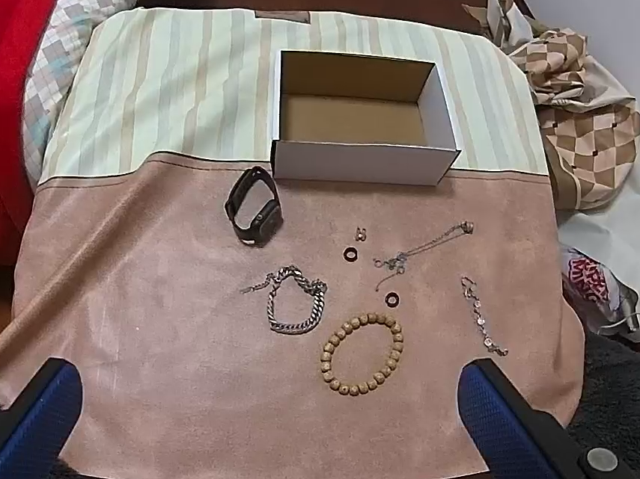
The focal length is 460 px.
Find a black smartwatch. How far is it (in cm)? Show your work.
Location: (265, 224)
Edge pixels: (239, 176), (270, 238)
Size in the image = √((270 - 239)² + (238 - 176)²) = 69 px
True size ≈ 6.9 cm
Distance = focal length · true size / size in the image = 460 · 6.9 / 69 = 46.0 cm
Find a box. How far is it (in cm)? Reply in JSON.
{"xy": [348, 116], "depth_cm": 50.4}
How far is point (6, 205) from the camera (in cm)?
53.6
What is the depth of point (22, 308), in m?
0.404
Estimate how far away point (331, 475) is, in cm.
35.3
